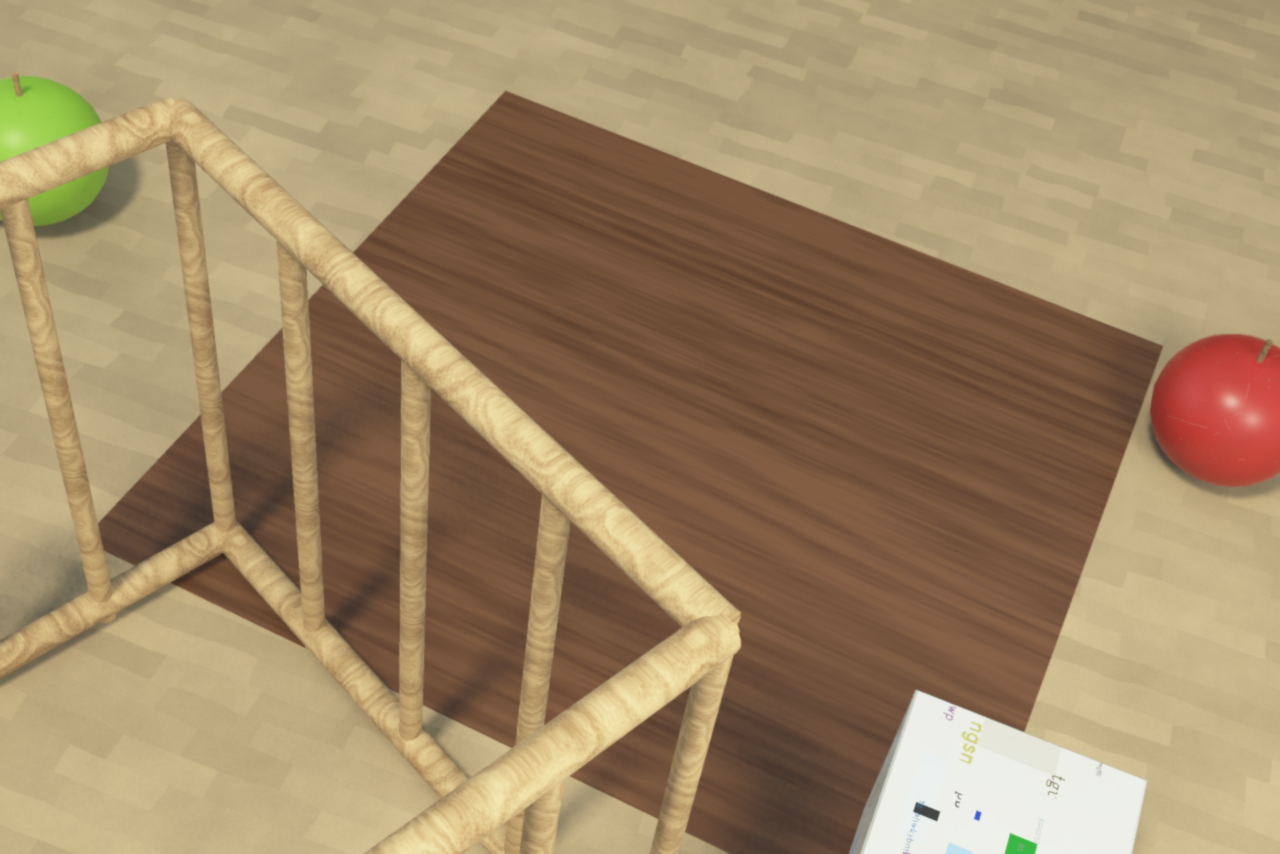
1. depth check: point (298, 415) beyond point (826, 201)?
No.
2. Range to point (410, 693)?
Approximately 0.491 metres.
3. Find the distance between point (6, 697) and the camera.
Depth: 0.518 metres.
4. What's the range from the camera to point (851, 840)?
Estimated at 0.518 metres.
